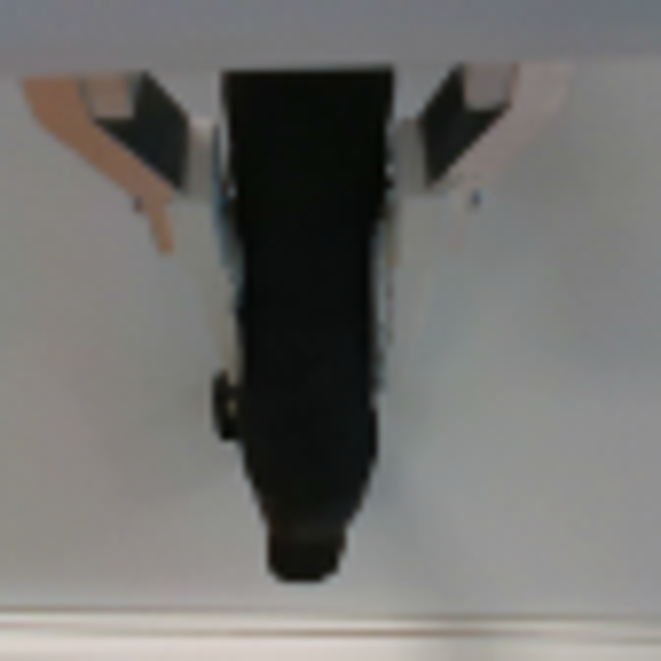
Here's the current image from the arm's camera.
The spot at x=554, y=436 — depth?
Approx. 29.5 centimeters.
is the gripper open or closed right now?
it looks open, since the two sides are spread well apart.
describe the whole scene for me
it's a blurry view with a long, dark shape hanging down the middle and narrowing to a blunt tip, with pale and orange-tinted gripper parts on either side of it. behind it is a plain grey surface, with a pale strip running along the bottom. i can't tell for sure what the dark shape is.
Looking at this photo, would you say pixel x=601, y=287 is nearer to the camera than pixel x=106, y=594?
Yep.
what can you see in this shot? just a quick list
gripper parts, a long black shape, a plain grey surface, a pale strip
